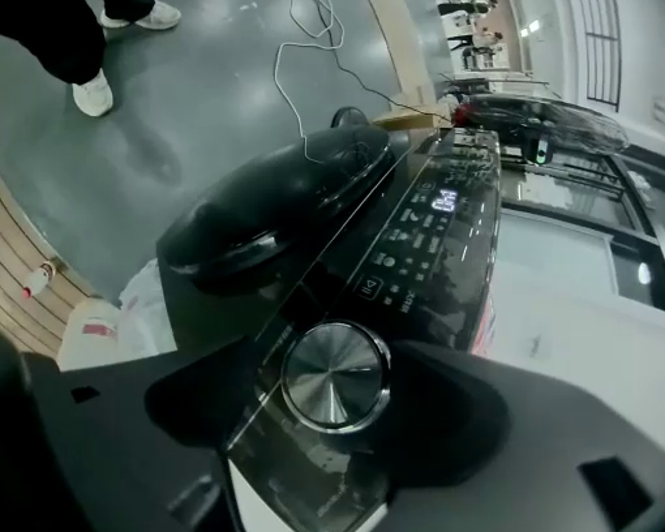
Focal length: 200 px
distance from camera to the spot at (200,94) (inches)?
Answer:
13.3 in
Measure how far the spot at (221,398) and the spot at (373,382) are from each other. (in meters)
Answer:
0.065 m
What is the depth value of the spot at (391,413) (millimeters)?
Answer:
74 mm
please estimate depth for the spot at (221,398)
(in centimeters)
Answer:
6.4 cm
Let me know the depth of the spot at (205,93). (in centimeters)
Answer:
34.5 cm
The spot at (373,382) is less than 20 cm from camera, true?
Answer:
Yes
